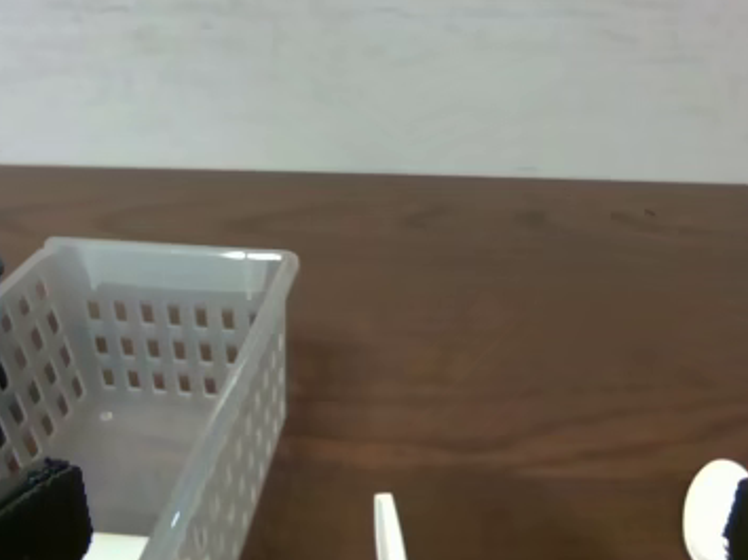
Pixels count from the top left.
[request] Relative to the white spoon at (711, 497), is the camera's pointing error a leftward one?
[reply] yes
[request] If a hand at the photo's centre retreats from the white spoon at (711, 497), does it go left or right?
[reply] left
